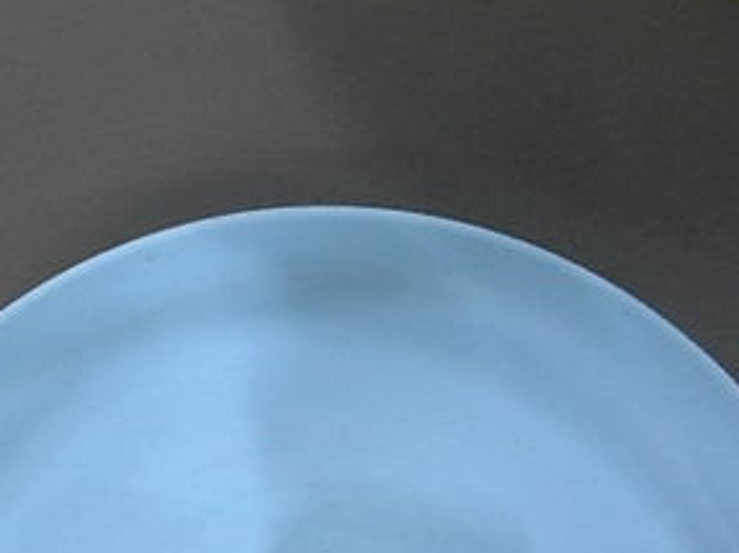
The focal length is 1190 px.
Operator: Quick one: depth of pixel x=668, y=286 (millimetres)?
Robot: 230 mm
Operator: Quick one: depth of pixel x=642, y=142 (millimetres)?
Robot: 230 mm
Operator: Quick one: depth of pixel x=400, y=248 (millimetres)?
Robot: 205 mm
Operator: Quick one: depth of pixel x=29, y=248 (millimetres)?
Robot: 213 mm
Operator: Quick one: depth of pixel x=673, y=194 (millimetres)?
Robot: 231 mm
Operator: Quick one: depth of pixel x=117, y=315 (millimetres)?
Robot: 203 mm
